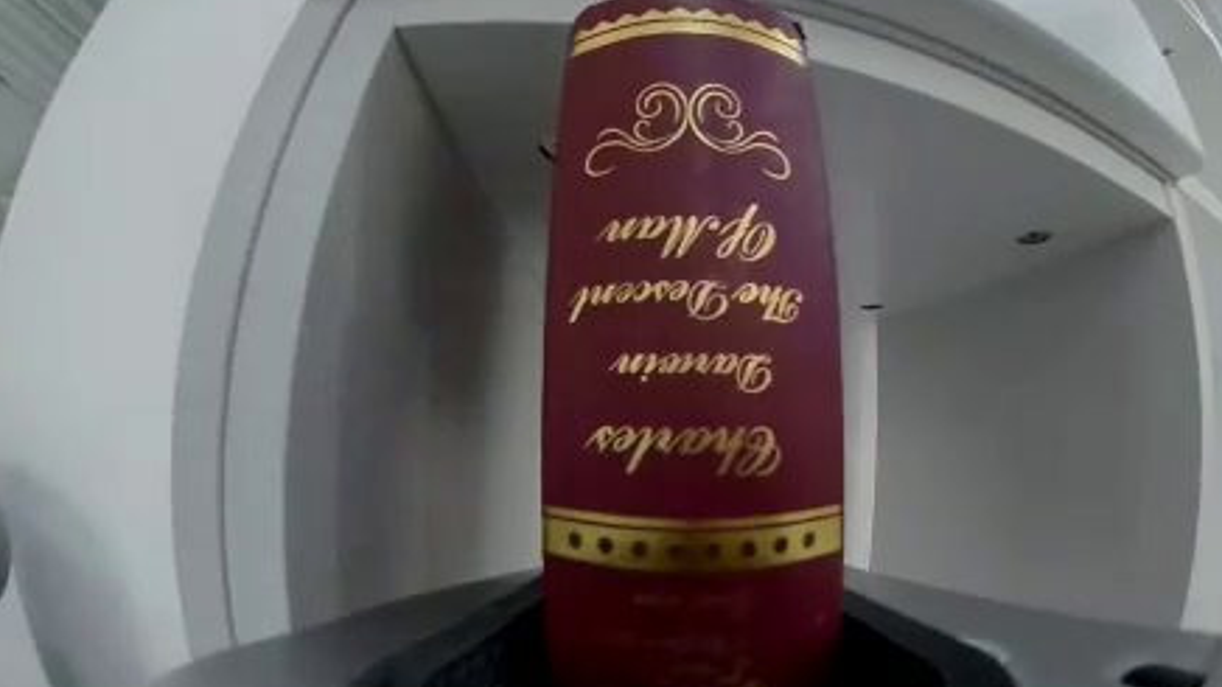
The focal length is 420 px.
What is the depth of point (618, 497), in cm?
6.4
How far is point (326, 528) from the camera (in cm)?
6.7
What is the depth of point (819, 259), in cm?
7.2
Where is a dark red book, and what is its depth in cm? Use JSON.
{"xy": [693, 287], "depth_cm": 6.4}
